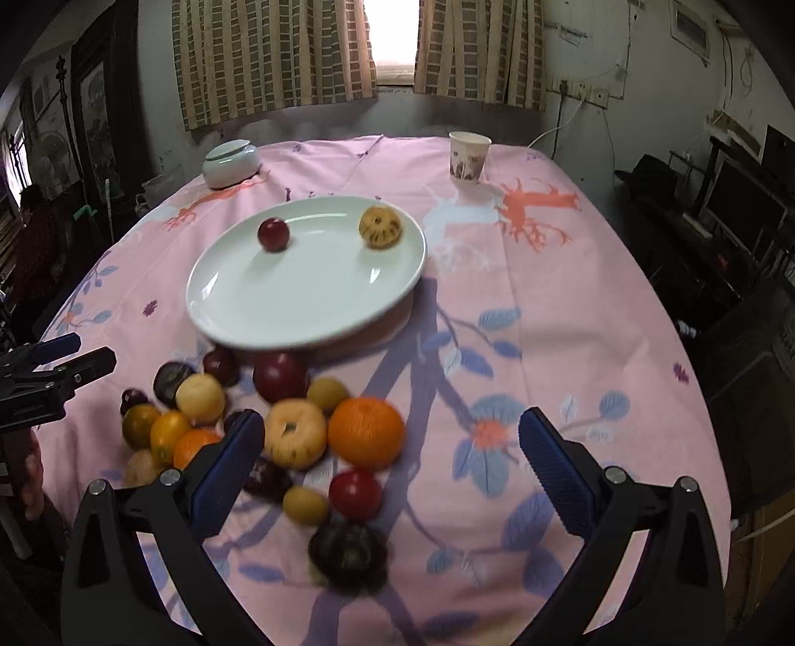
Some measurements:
Which statement about distance from the camera is false: the lidded pale green jar is nearer or the ribbed yellow fruit at pixel (381, 226) is nearer?
the lidded pale green jar is nearer

Taking horizontal pixel position as a number rising toward the right, does the paper cup score lower than the dark red fruit at pixel (274, 234)?
no

From the camera's viewpoint, would 'go right of the orange at pixel (366, 432)' be a good hint for finding the lidded pale green jar?
no

A curtain is raised over the photo from its bottom edge. Which of the ribbed yellow fruit at pixel (381, 226) or the orange at pixel (366, 432) gets covered first?
the orange

With y measured downward from the top of the image, whose center has the higher y number, the lidded pale green jar or the orange at pixel (366, 432)?
the orange

If you packed items into a bag while scanning the picture left to right, would the orange at pixel (366, 432) go in after the lidded pale green jar?
yes

